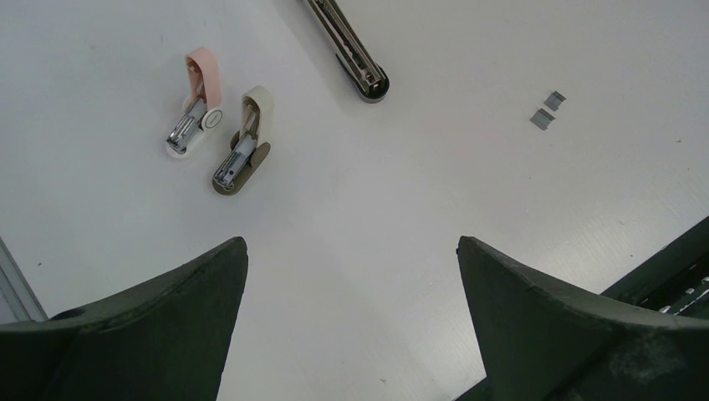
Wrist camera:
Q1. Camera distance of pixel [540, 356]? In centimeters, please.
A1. 8cm

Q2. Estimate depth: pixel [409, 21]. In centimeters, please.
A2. 36cm

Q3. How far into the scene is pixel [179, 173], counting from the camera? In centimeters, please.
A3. 35cm

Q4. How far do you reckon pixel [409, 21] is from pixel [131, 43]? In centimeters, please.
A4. 28cm

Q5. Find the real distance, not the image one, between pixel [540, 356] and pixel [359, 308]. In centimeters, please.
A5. 26cm

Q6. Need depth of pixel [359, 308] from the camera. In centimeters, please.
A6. 33cm

